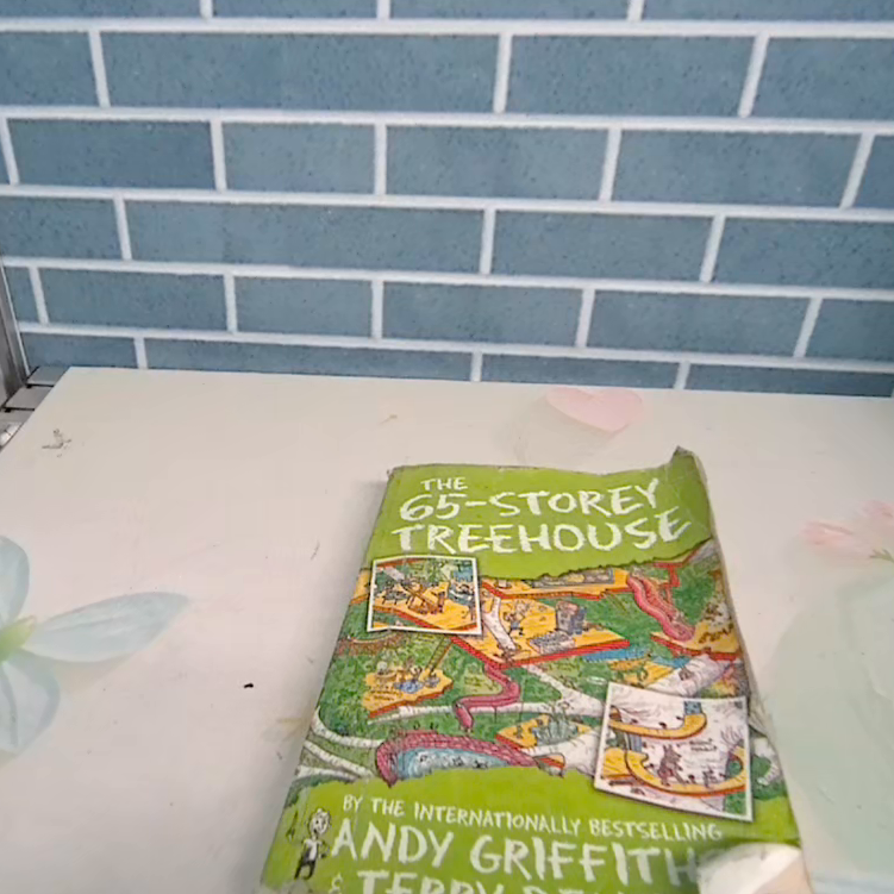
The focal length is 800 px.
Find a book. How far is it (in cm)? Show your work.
Position in the image: (532, 846)
Endpoints: (328, 670), (783, 782)
Span in the image = sqrt((783 - 328)**2 + (782 - 670)**2) = 469 px
Real span ~ 12.8 cm
Depth = focal length * real span / span in the image = 800 * 12.8 / 469 = 21.8 cm
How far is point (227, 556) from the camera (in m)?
0.344
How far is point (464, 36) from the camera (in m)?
0.402
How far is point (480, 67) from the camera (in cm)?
40.8
